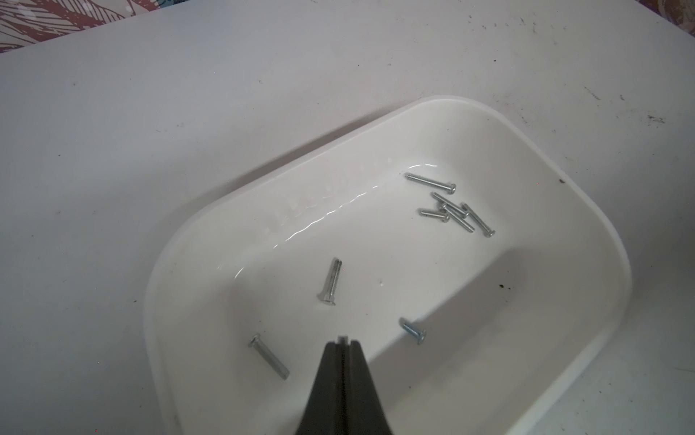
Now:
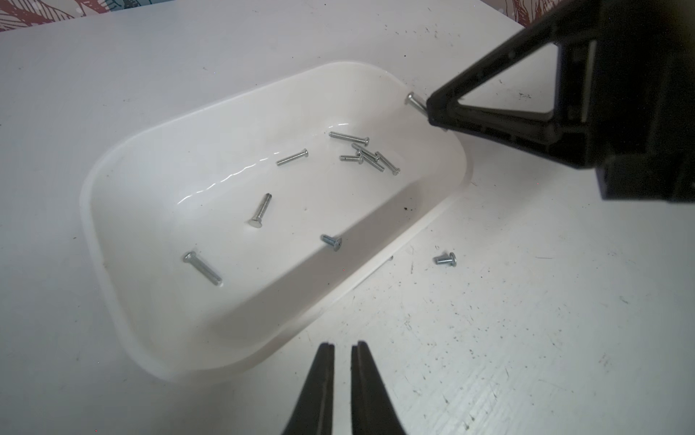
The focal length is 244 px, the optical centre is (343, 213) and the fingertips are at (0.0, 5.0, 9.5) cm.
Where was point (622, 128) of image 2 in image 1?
out of view
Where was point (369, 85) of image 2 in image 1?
[469, 125]
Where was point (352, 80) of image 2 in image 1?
[446, 119]
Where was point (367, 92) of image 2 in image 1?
[464, 134]
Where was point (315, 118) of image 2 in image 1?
[392, 160]
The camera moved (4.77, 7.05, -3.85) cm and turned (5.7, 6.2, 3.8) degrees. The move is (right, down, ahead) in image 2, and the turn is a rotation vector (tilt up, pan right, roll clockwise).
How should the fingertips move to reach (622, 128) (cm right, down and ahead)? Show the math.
In image 1: out of view, so can't triangulate
Depth ~ 8.8 cm
Right of the camera ~ 10.1 cm
Down from the camera ~ -2.9 cm
Offset = (right, down, depth) - fingertips = (10.1, -2.9, 8.8) - (0.0, 5.0, 9.5) = (10.1, -7.9, -0.7) cm
Between the fingers? no
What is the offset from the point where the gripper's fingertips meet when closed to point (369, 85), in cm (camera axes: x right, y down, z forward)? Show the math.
In image 1: (469, 125)
Lens distortion: small
Without the rotation = (469, 125) rotated by (-5.7, -6.2, -3.8) degrees = (429, 148)
Disparity in y = 148 - 85 = 63 px
Pixels from centre = 148 - 213 = -65 px
Depth = (focal length * move down - pixels from centre * move ahead) / disparity = (244 * 7.05 - (-65) * (-3.85)) / 63 = (1720.2 - 250.25) / 63 = 1469.95 / 63 = 23.3 cm
Right of the camera ~ 2.5 cm
Down from the camera ~ -11.4 cm
Offset = (right, down, depth) - fingertips = (2.5, -11.4, 23.3) - (0.0, 5.0, 9.5) = (2.5, -16.4, 13.8) cm
Between the fingers? no
